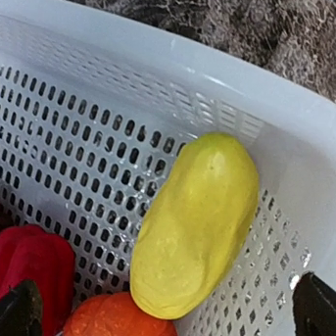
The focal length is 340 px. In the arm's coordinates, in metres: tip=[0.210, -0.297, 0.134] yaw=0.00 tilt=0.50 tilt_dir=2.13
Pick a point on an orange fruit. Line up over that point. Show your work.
Orange fruit: at (118, 327)
Going straight down, the gripper lands at: (204, 234)
Error right in the picture ≈ -0.053 m
Error up in the picture ≈ -0.071 m
Picture right, in the arm's axes = (cos(yaw), sin(yaw)) = (cos(0.00), sin(0.00)) = (1.000, 0.000)
Picture up, in the arm's axes = (-sin(yaw), cos(yaw)) = (0.000, 1.000)
Move = error right × picture right + error up × picture up = -0.053 × (1.000, 0.000) + (-0.071) × (0.000, 1.000) = (-0.053, -0.071) m
Target = tip + move = (0.210, -0.297) + (-0.053, -0.071) = (0.157, -0.368) m
Length of the move = √((-0.053)² + (-0.071)²) = 0.089 m
Already lined up (within 0.02 m)? 0.089 ≥ 0.02, so no
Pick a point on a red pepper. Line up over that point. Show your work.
Red pepper: at (28, 260)
Going straight down, the gripper lands at: (204, 234)
Error right in the picture ≈ -0.113 m
Error up in the picture ≈ -0.034 m
Picture right, in the arm's axes = (cos(yaw), sin(yaw)) = (cos(0.00), sin(0.00)) = (1.000, 0.000)
Picture up, in the arm's axes = (-sin(yaw), cos(yaw)) = (0.000, 1.000)
Move = error right × picture right + error up × picture up = -0.113 × (1.000, 0.000) + (-0.034) × (0.000, 1.000) = (-0.113, -0.034) m
Target = tip + move = (0.210, -0.297) + (-0.113, -0.034) = (0.097, -0.331) m
Length of the move = √((-0.113)² + (-0.034)²) = 0.118 m
Already lined up (within 0.02 m)? 0.118 ≥ 0.02, so no
